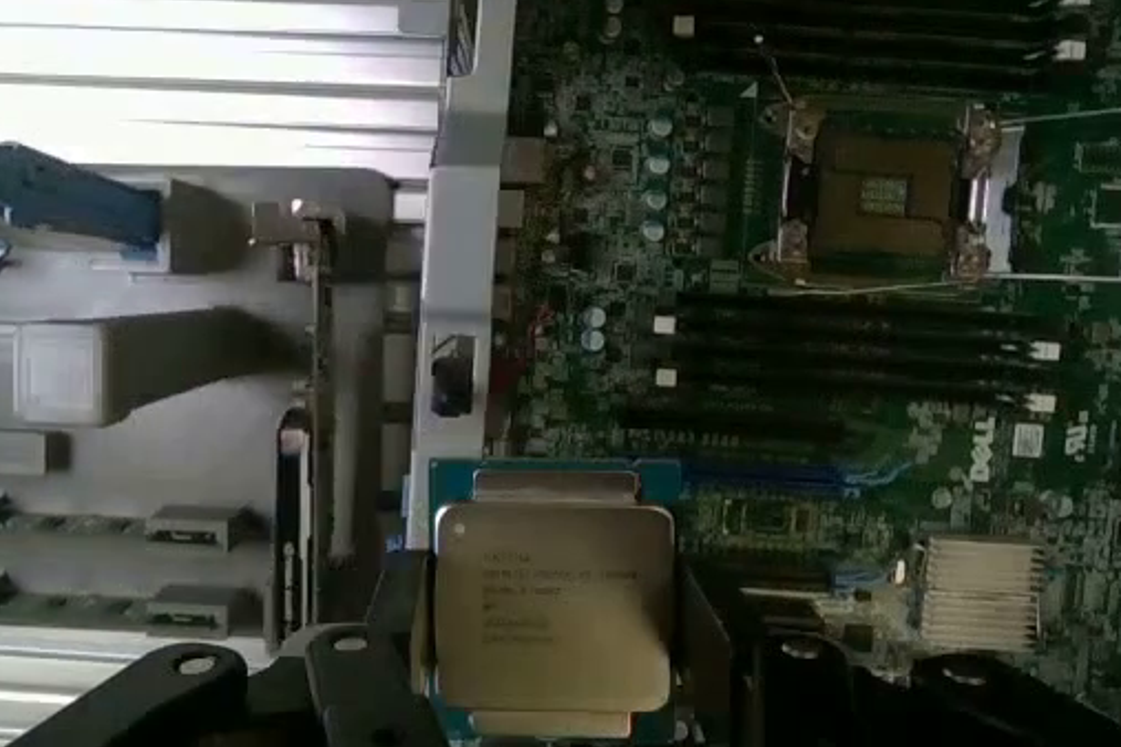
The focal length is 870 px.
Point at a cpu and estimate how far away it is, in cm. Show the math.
Pixel: (553, 613)
Endpoints: (552, 463), (552, 737)
Size in the image = 737 − 463 = 274 px
True size ≈ 4.3 cm
Depth = focal length × true size ÷ size in the image = 870 × 4.3 ÷ 274 = 13.7 cm
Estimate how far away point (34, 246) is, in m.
0.370
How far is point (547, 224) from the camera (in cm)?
35.6
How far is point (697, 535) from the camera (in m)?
0.361
